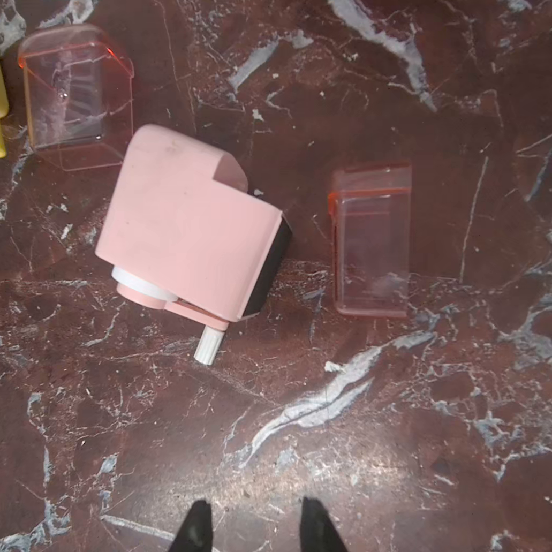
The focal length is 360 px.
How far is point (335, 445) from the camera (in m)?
0.20
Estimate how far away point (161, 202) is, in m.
0.16
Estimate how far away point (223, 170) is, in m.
0.16
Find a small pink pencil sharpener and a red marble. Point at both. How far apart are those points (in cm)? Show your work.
Small pink pencil sharpener: pixel (193, 242), depth ≈ 15.7 cm
Red marble: pixel (532, 441), depth ≈ 18.6 cm
Gap across the image ≈ 19.2 cm
Depth gap = 18.6 − 15.7 = 2.9 cm
Straight-line distance = √(gap across the image² + depth gap²) = √(19.2² + 2.9²) = 19.4 cm
